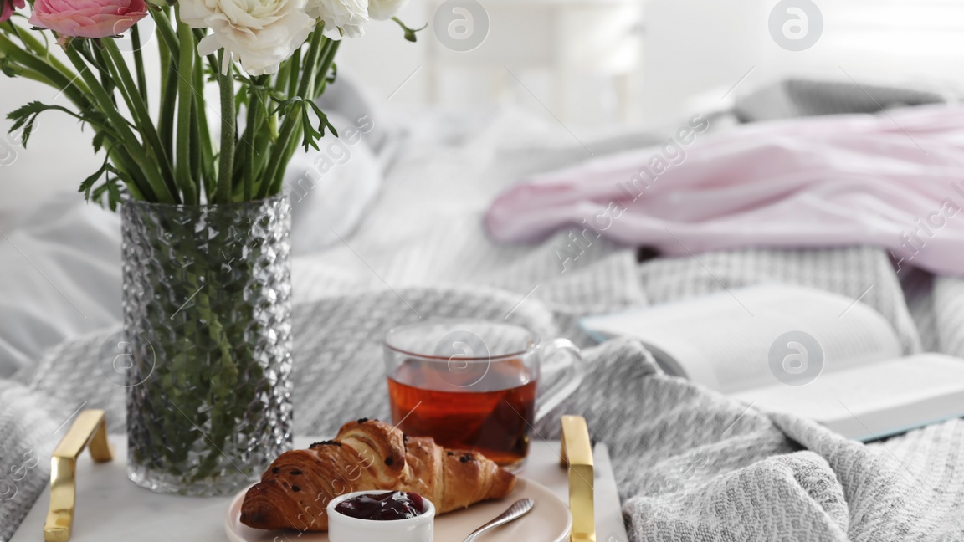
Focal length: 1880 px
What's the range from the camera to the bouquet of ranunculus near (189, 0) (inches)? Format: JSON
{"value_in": 42.2}

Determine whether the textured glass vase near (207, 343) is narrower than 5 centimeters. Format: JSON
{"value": false}

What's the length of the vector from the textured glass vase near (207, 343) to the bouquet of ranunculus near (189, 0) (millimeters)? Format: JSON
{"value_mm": 239}

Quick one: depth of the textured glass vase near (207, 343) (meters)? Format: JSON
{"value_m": 1.193}

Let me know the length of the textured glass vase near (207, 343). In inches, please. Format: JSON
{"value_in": 7.2}

